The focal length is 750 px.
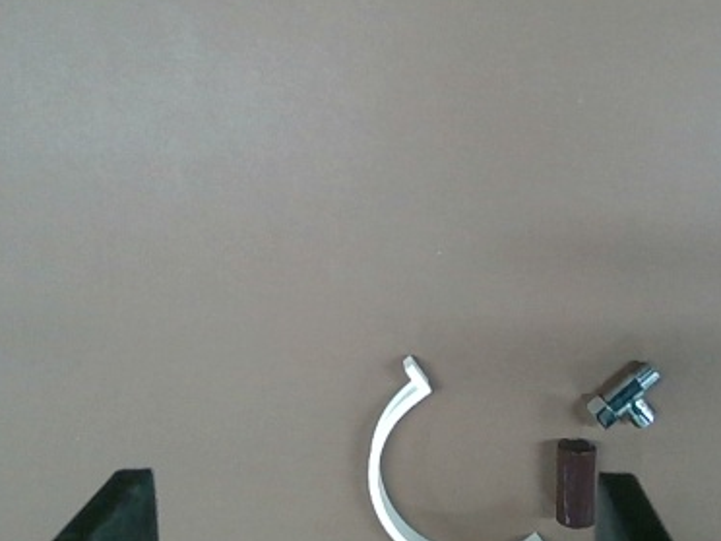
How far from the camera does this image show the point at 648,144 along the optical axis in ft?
1.79

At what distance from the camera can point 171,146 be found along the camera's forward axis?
0.57m

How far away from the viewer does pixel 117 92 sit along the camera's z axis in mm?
570

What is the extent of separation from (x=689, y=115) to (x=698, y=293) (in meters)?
0.14

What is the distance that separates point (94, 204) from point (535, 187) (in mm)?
334

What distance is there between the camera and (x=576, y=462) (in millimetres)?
562

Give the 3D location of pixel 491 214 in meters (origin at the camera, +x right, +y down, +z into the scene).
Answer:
(0.099, -0.043, 0.563)

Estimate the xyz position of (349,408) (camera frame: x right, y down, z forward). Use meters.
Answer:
(-0.007, 0.106, 0.591)

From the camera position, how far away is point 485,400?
1.912 feet

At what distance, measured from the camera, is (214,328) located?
23.24 inches

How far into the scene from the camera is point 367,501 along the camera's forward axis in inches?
23.64

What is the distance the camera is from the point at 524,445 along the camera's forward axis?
585 mm

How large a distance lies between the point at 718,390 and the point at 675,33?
10.87 inches

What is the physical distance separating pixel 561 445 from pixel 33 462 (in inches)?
16.19

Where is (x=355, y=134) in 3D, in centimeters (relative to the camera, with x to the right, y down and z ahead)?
(-0.3, -10.2, 56.2)

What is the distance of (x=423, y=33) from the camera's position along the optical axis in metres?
0.55

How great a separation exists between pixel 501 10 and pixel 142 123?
281 millimetres

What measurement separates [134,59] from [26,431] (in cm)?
30.0
